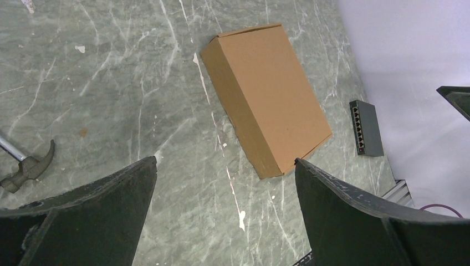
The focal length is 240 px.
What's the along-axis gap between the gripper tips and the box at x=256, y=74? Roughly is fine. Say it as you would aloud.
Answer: Twenty-seven centimetres
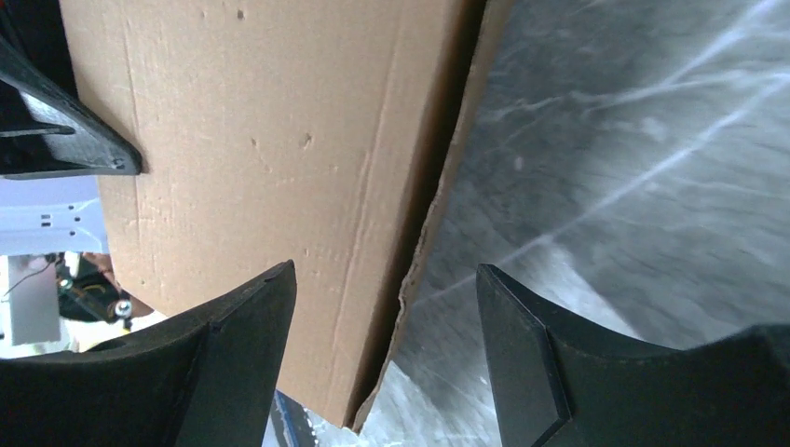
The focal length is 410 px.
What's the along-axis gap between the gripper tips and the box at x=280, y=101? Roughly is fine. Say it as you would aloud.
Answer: Five centimetres
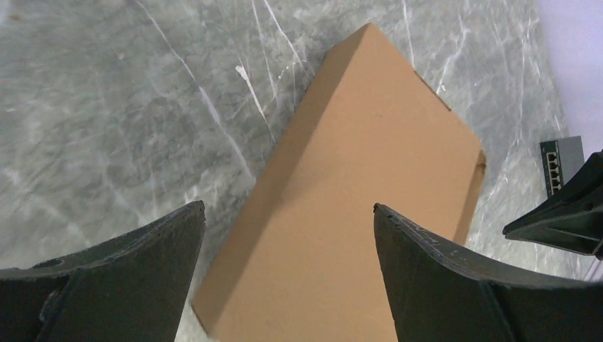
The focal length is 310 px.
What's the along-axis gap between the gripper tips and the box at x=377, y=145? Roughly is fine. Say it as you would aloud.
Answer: Nine centimetres
